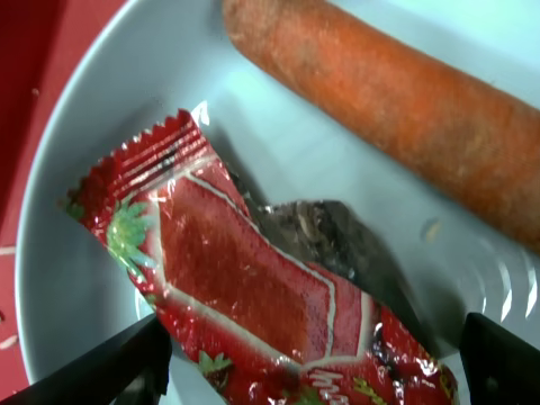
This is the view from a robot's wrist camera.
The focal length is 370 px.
Compared to the orange carrot at x=466, y=146, does the red wrapper at x=252, y=280 lie to the left or the right in this wrist-camera image?
Answer: left
In the camera image, is the red wrapper at x=252, y=280 up or down from the orange carrot at x=466, y=146?
Answer: down
